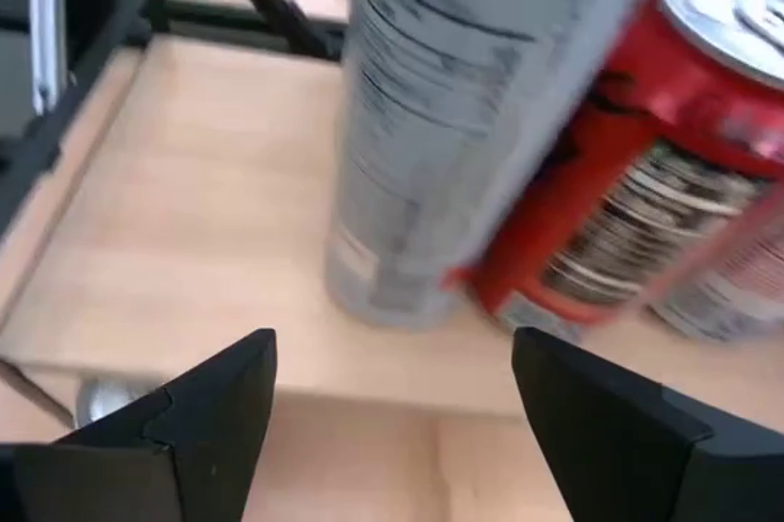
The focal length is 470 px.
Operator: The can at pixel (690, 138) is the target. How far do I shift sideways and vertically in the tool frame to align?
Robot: Shift 2.6 in to the right and 1.8 in up.
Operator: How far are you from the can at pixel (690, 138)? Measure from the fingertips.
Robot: It measures 3.2 in.
